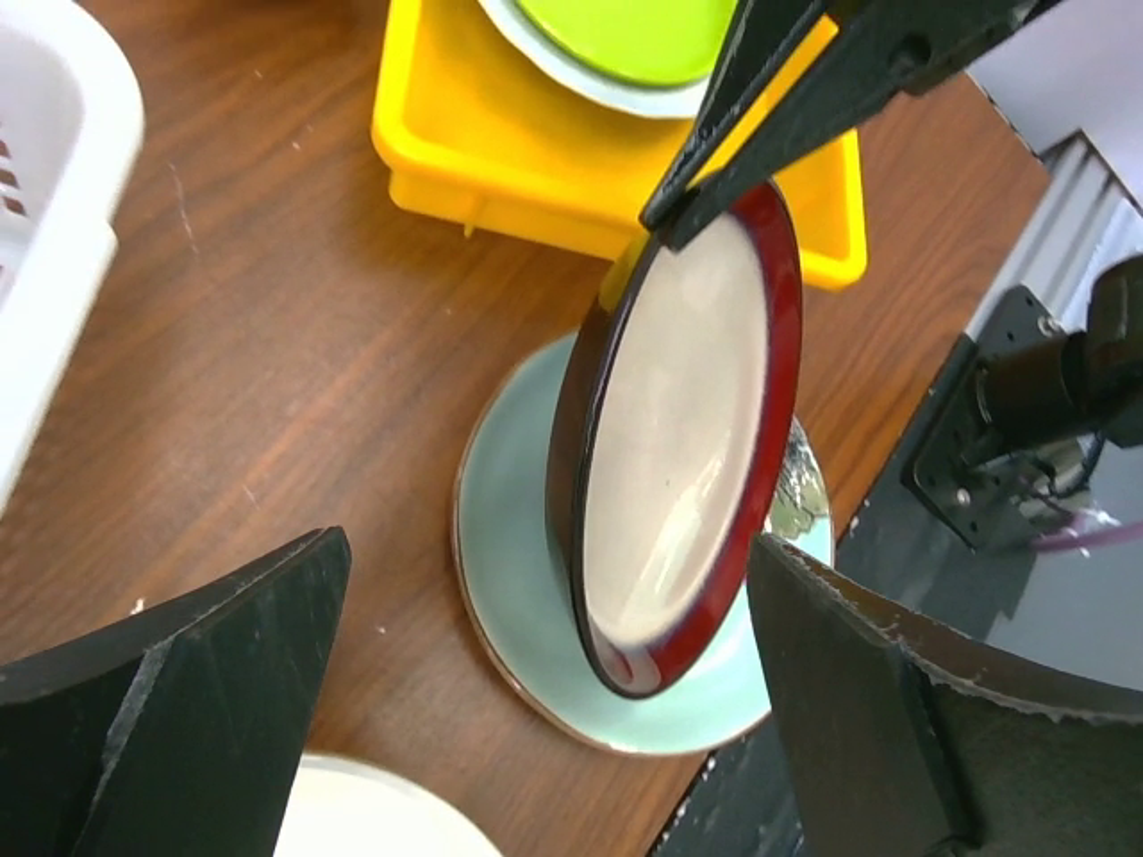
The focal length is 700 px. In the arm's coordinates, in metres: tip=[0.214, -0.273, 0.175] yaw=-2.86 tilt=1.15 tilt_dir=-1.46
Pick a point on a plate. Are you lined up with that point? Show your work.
Plate: at (513, 588)
Where the gripper would land if lowered straight down: (423, 589)
Gap right in the picture ≈ 0.033 m
Gap up in the picture ≈ 0.000 m
Picture right, in the arm's axes = (cos(yaw), sin(yaw)) = (cos(-2.86), sin(-2.86)) = (-0.961, -0.278)
Picture up, in the arm's axes = (-sin(yaw), cos(yaw)) = (0.278, -0.961)
Move = gap right × picture right + gap up × picture up = 0.033 × (-0.961, -0.278) + 0.000 × (0.278, -0.961) = (-0.032, -0.009) m
New position = tip + move = (0.214, -0.273) + (-0.032, -0.009) = (0.182, -0.282) m
Distance to move = √((-0.032)² + (-0.009)²) = 0.033 m
Lined up (within 0.02 m)? 0.033 ≥ 0.02, so no
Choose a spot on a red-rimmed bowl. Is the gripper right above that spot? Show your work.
Red-rimmed bowl: at (681, 379)
Where the gripper would land if lowered straight down: (423, 589)
Gap right in the picture ≈ 0.076 m
Gap up in the picture ≈ 0.074 m
Picture right, in the arm's axes = (cos(yaw), sin(yaw)) = (cos(-2.86), sin(-2.86)) = (-0.961, -0.278)
Picture up, in the arm's axes = (-sin(yaw), cos(yaw)) = (0.278, -0.961)
Move = gap right × picture right + gap up × picture up = 0.076 × (-0.961, -0.278) + 0.074 × (0.278, -0.961) = (-0.052, -0.092) m
New position = tip + move = (0.214, -0.273) + (-0.052, -0.092) = (0.162, -0.365) m
Distance to move = √((-0.052)² + (-0.092)²) = 0.106 m
Lined up (within 0.02 m)? 0.106 ≥ 0.02, so no
